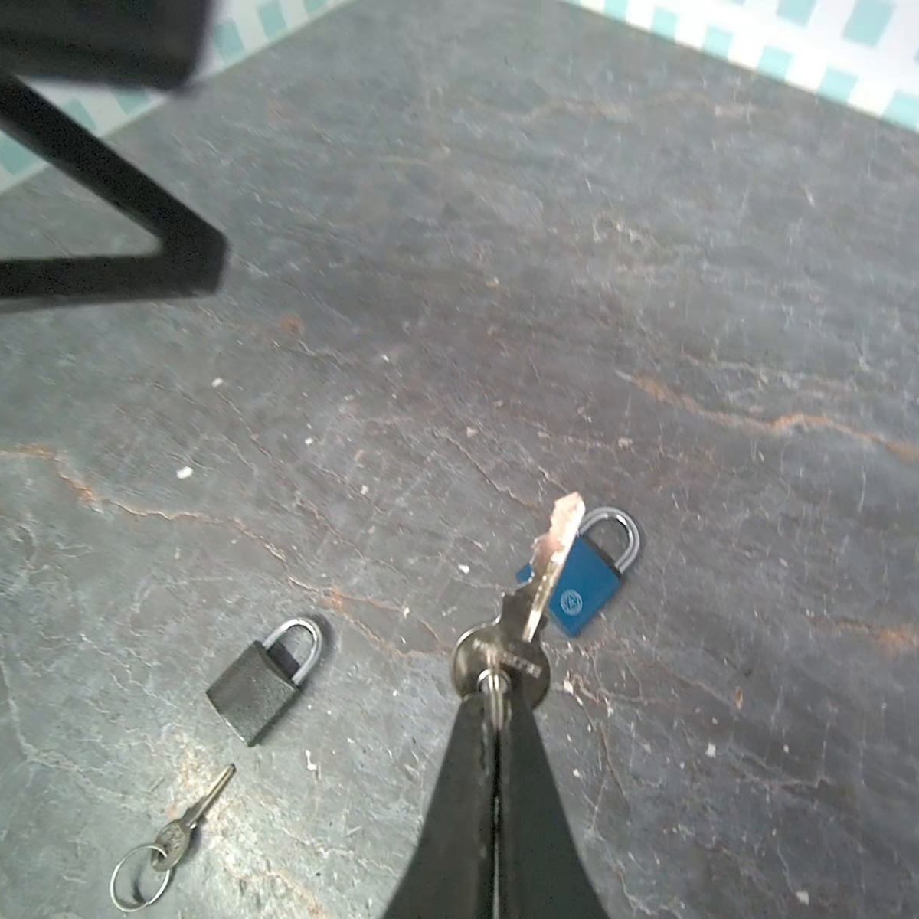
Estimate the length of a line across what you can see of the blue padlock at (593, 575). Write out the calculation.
Actual size ≈ 6.9 cm
Endpoints: (568, 635), (621, 511)
Apparent size = √((621 - 568)² + (635 - 511)²) = 135 px
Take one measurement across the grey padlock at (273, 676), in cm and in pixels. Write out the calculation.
Actual size ≈ 3.2 cm
Endpoints: (245, 649), (295, 696)
Apparent size = √((295 - 245)² + (696 - 649)²) = 69 px
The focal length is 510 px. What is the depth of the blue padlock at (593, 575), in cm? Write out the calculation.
Distance from the camera = focal length × actual size / apparent size = 510 × 6.9 / 135 = 26.1 cm
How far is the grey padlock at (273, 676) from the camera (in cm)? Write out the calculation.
Distance from the camera = focal length × actual size / apparent size = 510 × 3.2 / 69 = 23.7 cm
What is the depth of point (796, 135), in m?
0.418
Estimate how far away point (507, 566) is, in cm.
26.5
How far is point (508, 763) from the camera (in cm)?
7.4
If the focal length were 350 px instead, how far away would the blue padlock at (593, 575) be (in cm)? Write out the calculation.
Distance from the camera = focal length × actual size / apparent size = 350 × 6.9 / 135 = 17.9 cm
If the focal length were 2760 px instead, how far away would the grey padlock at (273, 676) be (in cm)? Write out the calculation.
Distance from the camera = focal length × actual size / apparent size = 2760 × 3.2 / 69 = 128.0 cm
